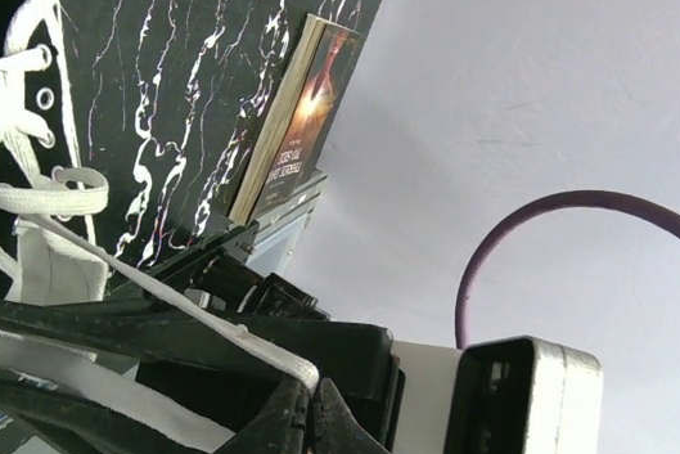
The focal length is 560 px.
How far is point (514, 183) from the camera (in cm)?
69.2
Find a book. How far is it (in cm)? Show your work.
Location: (301, 112)
Edge pixels: (262, 212), (337, 24)
Apparent span = √((337 - 262)² + (212 - 24)²) = 202 px
True span ≈ 20.9 cm
Depth = focal length × true span / apparent span = 560 × 20.9 / 202 = 57.9 cm
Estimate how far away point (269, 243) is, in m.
0.740
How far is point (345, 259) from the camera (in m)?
0.845
